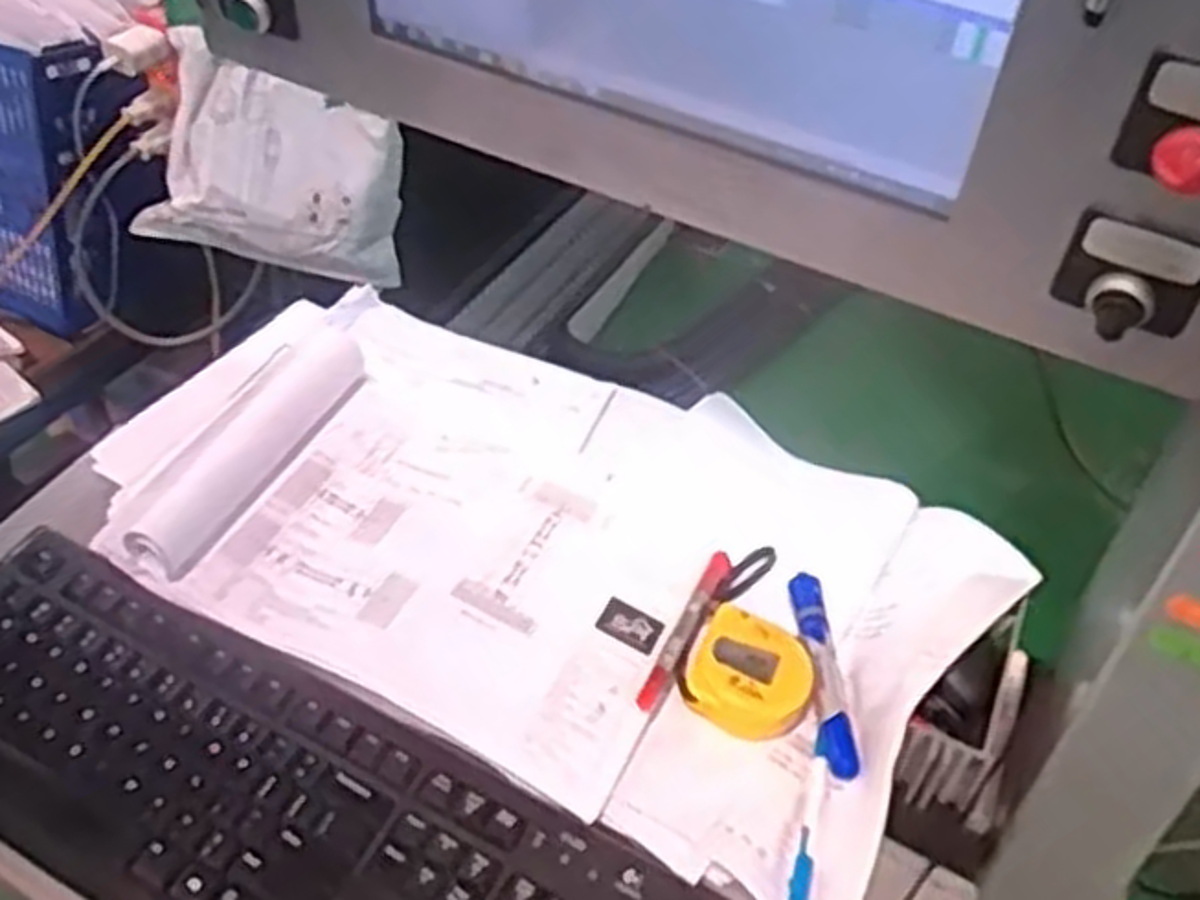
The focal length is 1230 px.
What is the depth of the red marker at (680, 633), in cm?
70.8
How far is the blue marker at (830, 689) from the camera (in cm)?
69.5
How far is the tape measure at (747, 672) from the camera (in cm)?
70.0
